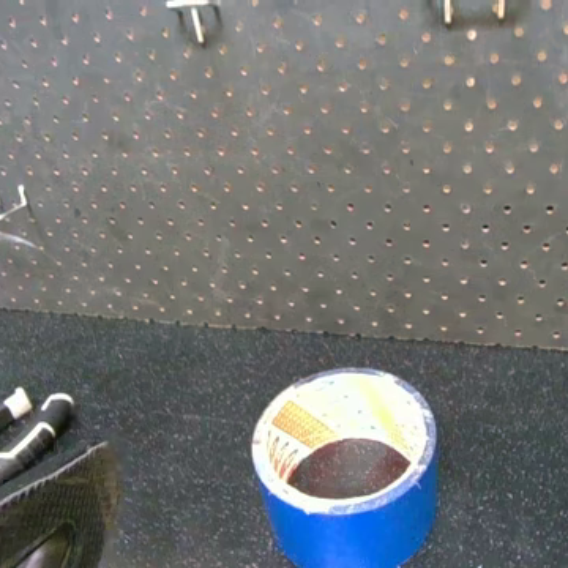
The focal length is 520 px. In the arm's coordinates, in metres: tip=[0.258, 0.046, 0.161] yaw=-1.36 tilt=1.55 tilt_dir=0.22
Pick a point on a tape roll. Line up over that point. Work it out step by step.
Tape roll: pixel (344, 466)
Spot straight below the gripper: below the image
Gap right in the image ≈ -0.019 m
Gap up in the image ≈ 0.131 m
Image right, in the arm's axes = (cos(yaw), sin(yaw)) = (cos(-1.36), sin(-1.36)) = (0.209, -0.978)
Image up, in the arm's axes = (-sin(yaw), cos(yaw)) = (0.978, 0.209)
Move = gap right × image right + gap up × image up = -0.019 × (0.209, -0.978) + 0.131 × (0.978, 0.209) = (0.124, 0.046) m
New position = tip + move = (0.258, 0.046) + (0.124, 0.046) = (0.382, 0.092) m
Length of the move = √(0.124² + 0.046²) = 0.132 m
Lined up already (within 0.02 m)? 0.132 ≥ 0.02, so no
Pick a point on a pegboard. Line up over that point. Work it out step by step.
Pegboard: pixel (357, 174)
Spot straight below the gripper: below the image
Gap right in the image ≈ -0.005 m
Gap up in the image ≈ 0.263 m
Image right, in the arm's axes = (cos(yaw), sin(yaw)) = (cos(-1.36), sin(-1.36)) = (0.209, -0.978)
Image up, in the arm's axes = (-sin(yaw), cos(yaw)) = (0.978, 0.209)
Move = gap right × image right + gap up × image up = -0.005 × (0.209, -0.978) + 0.263 × (0.978, 0.209) = (0.256, 0.060) m
New position = tip + move = (0.258, 0.046) + (0.256, 0.060) = (0.514, 0.106) m
Length of the move = √(0.256² + 0.060²) = 0.263 m
Lined up already (within 0.02 m)? 0.263 ≥ 0.02, so no
